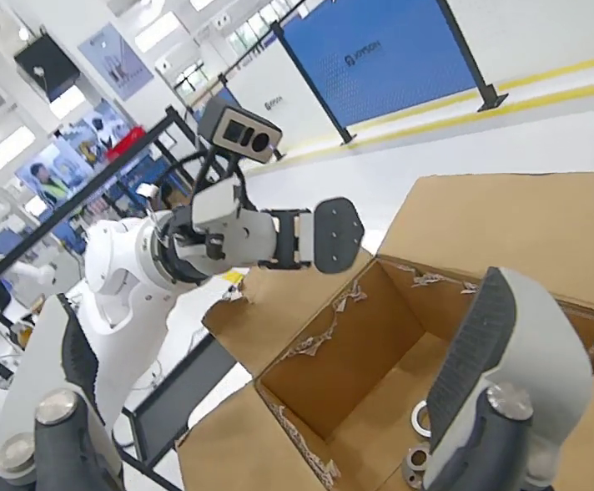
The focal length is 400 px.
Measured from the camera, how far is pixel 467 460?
0.227 ft

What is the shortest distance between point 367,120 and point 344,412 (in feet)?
9.97

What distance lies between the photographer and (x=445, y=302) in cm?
49.3

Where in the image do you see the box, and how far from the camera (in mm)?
[556,228], 357 mm

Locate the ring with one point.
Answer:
(416, 417)

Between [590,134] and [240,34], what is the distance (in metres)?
6.14

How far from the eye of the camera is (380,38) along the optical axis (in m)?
2.63

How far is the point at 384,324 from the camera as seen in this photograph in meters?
0.57

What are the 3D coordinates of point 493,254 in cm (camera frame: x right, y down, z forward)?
(19.3, 1.4, 39.5)

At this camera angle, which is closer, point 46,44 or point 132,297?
point 132,297

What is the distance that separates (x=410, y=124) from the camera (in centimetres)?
288.1

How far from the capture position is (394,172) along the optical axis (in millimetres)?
2531

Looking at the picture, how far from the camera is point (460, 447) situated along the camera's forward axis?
7.3 cm

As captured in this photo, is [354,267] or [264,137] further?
[354,267]

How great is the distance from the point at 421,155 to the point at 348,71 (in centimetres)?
98.7

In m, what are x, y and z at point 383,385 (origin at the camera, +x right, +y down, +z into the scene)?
(0.124, 0.211, 0.579)

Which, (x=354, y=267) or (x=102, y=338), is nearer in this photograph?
(x=102, y=338)

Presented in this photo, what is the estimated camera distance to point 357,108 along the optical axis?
3277 mm

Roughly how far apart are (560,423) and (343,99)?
345.0cm
